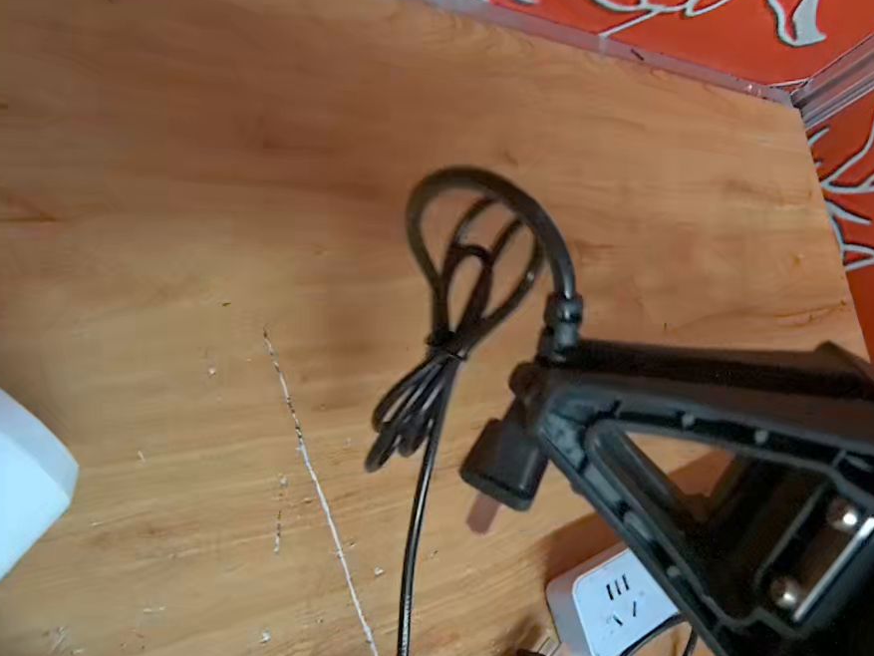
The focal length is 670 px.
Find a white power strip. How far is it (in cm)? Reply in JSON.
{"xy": [608, 603], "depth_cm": 35.5}
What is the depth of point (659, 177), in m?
0.514
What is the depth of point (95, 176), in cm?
27.8
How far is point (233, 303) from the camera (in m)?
0.301
